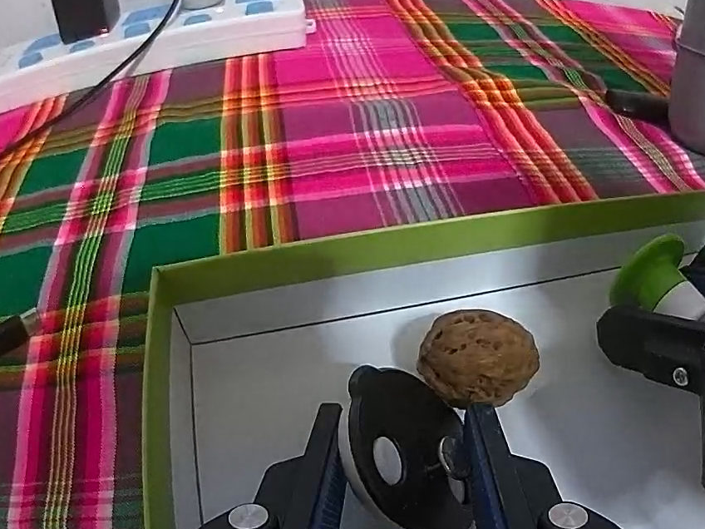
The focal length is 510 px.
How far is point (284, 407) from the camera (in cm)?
13.9
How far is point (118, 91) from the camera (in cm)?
26.3
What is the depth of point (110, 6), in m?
0.27
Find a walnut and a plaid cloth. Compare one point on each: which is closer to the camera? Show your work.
Walnut: at (476, 355), depth ~ 12.6 cm
Plaid cloth: at (421, 107), depth ~ 25.0 cm
Comparison: 12.6 < 25.0
Closer to the camera: walnut
